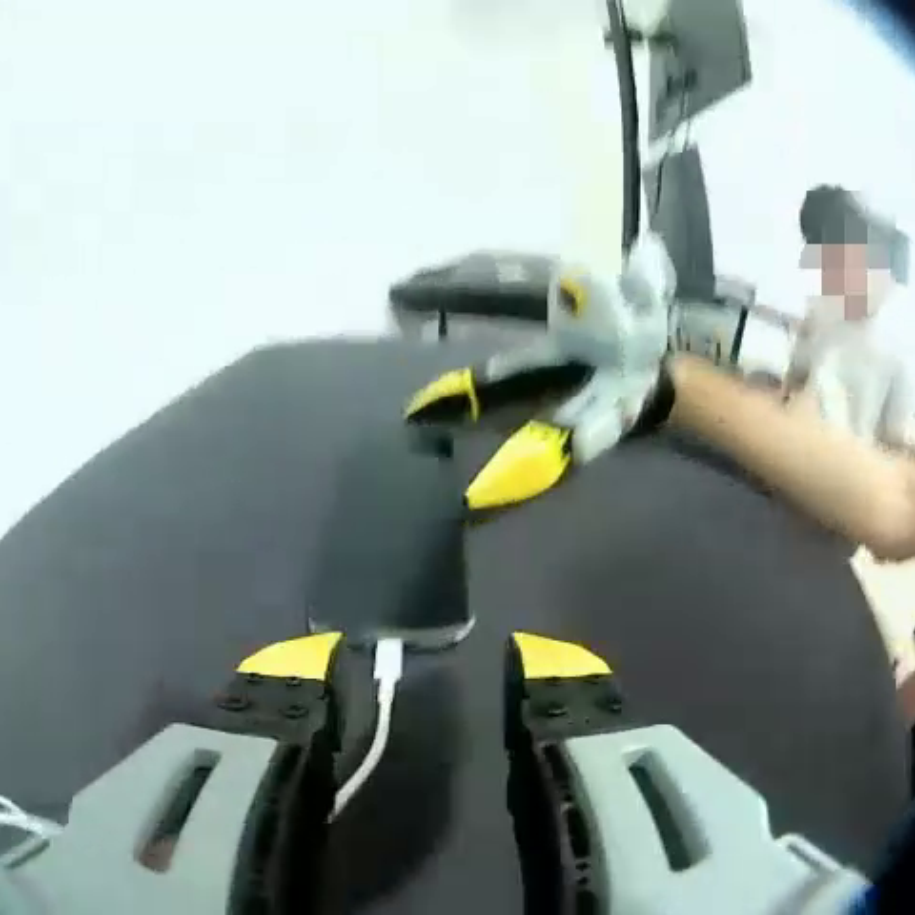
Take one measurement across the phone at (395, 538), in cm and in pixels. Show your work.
Actual size ≈ 8.4 cm
Opposite edges: (321, 538), (462, 538)
Size in the image = 462 − 321 = 141 px
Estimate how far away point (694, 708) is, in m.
0.124
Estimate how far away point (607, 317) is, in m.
0.216
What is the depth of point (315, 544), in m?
0.232
